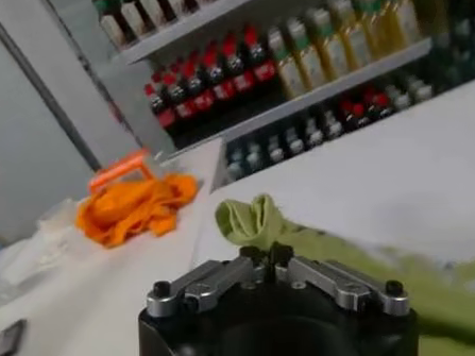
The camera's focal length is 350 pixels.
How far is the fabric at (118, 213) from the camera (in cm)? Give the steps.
Real size ~ 24.2 cm
Endpoints: (77, 223), (194, 195)
Apparent size = sqrt((194 - 77)**2 + (223 - 195)**2) = 120 px
Distance from the camera = focal length * real size / apparent size = 350 * 24.2 / 120 = 70.6 cm
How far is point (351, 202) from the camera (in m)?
0.465
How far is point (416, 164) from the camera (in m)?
0.469
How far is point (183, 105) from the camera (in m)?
1.118
